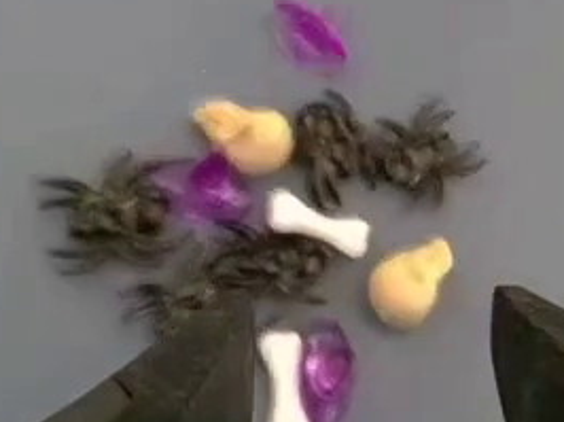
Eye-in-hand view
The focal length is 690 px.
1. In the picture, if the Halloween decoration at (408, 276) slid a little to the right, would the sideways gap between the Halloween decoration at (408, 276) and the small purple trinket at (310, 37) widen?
Yes.
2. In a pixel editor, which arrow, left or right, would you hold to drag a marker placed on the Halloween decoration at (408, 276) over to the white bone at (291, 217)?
Left.
